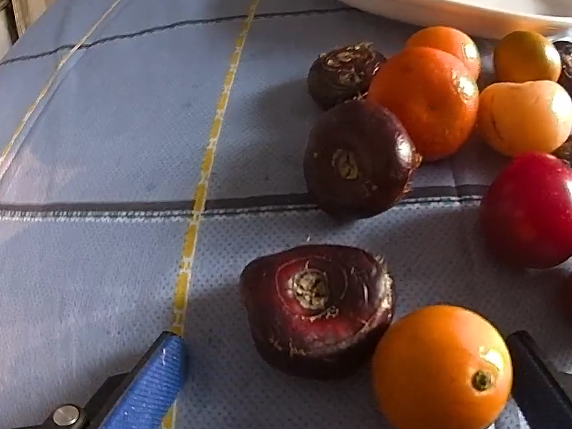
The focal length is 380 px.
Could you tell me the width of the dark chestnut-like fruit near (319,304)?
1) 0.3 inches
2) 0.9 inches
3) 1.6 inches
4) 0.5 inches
3
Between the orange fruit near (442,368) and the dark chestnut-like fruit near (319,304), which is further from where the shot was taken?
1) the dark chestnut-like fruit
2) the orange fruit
1
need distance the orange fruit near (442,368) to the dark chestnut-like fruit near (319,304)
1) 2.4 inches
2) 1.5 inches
2
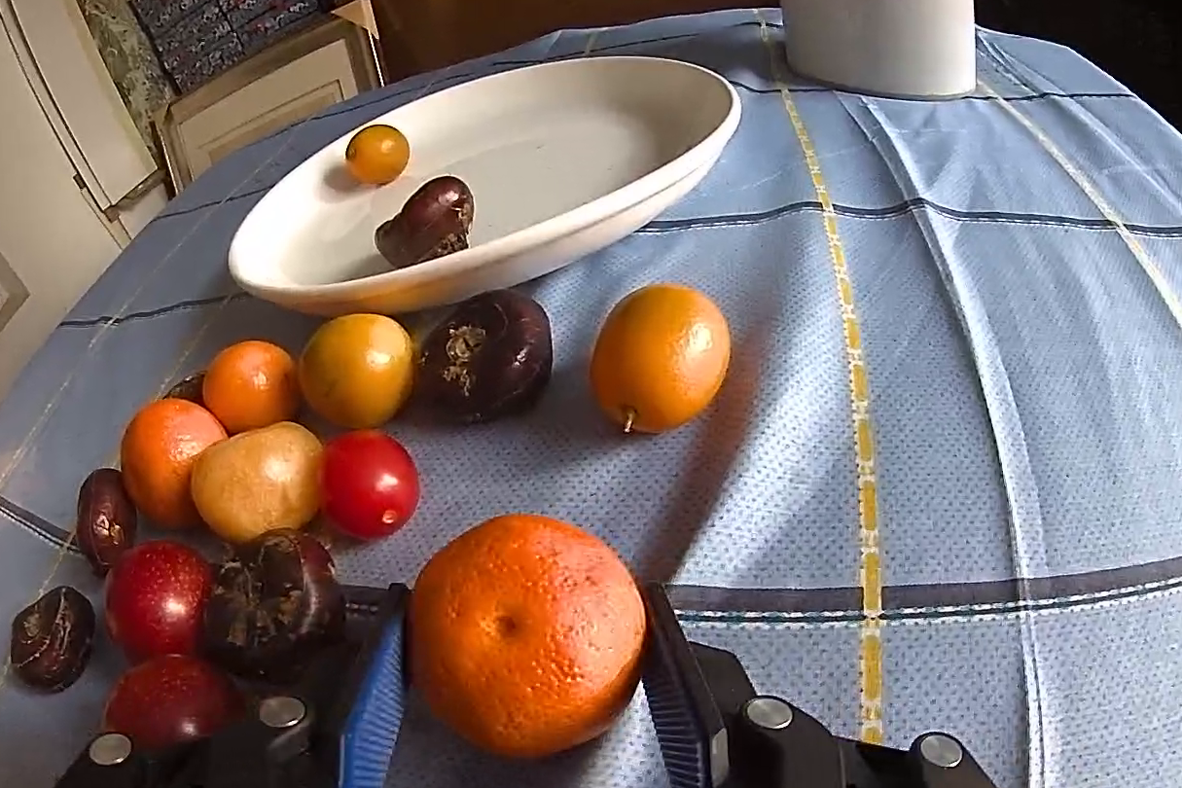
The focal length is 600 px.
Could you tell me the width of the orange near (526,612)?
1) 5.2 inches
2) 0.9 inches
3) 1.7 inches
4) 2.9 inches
3
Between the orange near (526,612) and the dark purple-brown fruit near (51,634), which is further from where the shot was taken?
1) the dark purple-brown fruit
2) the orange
1
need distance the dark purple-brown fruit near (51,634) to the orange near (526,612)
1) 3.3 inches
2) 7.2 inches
2
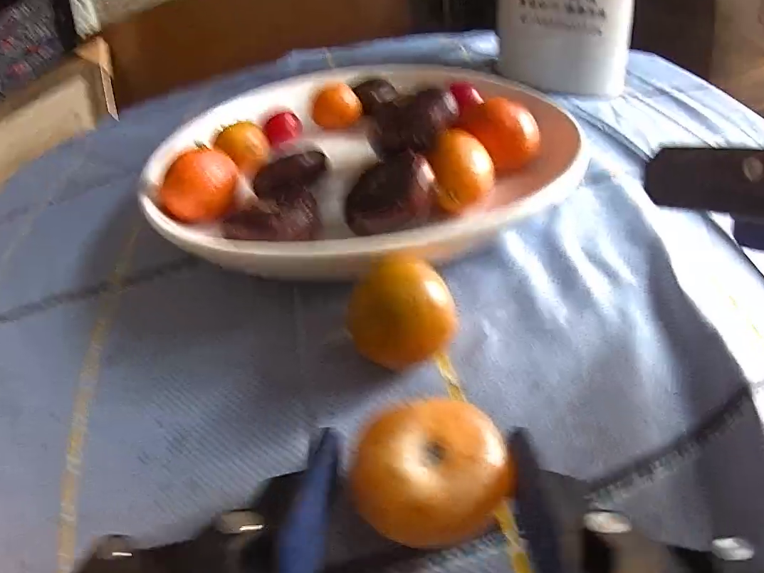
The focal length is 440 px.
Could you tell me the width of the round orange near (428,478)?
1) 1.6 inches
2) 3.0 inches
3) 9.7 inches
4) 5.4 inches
1
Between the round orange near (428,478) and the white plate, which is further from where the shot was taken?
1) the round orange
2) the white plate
2
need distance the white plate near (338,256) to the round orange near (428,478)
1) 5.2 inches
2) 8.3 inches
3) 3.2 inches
3
